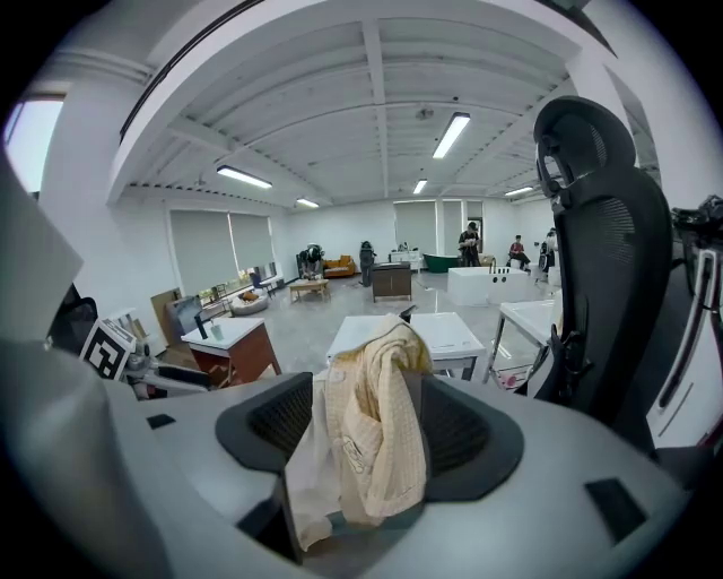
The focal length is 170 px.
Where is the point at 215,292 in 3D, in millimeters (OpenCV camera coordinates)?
(-3540, 30, 3364)

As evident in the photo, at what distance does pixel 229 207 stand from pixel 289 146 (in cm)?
267.8

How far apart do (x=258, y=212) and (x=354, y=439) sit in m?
5.966

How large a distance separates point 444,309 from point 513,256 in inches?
164.55

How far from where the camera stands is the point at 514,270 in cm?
262.9

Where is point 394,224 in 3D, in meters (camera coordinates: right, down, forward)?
(1.043, -2.166, 5.307)

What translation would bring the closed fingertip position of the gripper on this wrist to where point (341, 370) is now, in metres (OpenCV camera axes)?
(-0.018, 0.041, 0.084)

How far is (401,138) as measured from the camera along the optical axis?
216.8 cm

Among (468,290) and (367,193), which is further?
(367,193)

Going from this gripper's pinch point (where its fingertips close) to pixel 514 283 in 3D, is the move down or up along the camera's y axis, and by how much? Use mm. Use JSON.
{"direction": "up", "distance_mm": 197}

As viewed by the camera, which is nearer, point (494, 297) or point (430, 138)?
point (430, 138)

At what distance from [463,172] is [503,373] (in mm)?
4222

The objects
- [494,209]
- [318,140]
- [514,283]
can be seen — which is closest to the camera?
[318,140]

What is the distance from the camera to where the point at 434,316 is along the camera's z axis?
0.979m

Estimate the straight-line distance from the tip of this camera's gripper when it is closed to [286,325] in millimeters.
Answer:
3108

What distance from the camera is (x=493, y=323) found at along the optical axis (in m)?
2.119

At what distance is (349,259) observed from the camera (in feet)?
19.035

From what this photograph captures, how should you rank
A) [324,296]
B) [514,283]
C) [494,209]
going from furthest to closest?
[494,209] → [324,296] → [514,283]

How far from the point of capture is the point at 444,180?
4.051 metres

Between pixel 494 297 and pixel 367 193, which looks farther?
pixel 367 193

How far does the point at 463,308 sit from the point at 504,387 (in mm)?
2048

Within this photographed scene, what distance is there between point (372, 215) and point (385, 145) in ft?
10.497

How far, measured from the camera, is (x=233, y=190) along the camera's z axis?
3.086 metres

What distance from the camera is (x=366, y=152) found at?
257.5 cm

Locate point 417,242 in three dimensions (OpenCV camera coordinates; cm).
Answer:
(182.0, -161.5, 543.8)

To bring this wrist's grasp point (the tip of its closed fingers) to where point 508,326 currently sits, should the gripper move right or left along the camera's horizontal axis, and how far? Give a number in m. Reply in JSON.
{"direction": "right", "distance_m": 2.107}

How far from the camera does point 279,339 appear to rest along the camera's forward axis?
238.6cm
